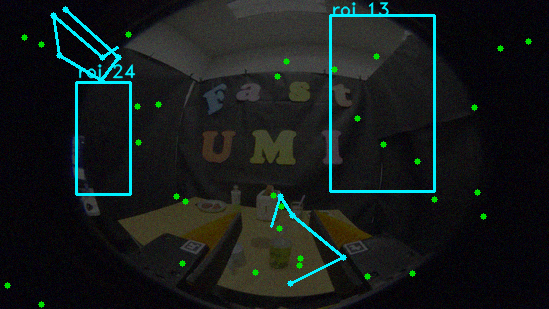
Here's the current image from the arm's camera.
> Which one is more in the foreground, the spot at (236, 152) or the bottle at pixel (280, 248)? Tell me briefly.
the bottle at pixel (280, 248)
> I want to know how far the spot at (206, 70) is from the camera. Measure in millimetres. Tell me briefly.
Depth: 1315 mm.
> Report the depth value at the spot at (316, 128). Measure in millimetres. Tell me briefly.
Looks like 1045 mm.
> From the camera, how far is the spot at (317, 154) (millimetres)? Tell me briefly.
Estimated at 1010 mm.
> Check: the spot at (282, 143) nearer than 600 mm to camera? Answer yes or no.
No
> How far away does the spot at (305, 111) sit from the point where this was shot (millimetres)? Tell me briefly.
1077 mm from the camera.
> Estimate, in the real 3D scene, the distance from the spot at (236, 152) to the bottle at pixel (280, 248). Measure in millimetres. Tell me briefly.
About 921 mm, straight-line.
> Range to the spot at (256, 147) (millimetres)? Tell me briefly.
1066 mm or so.
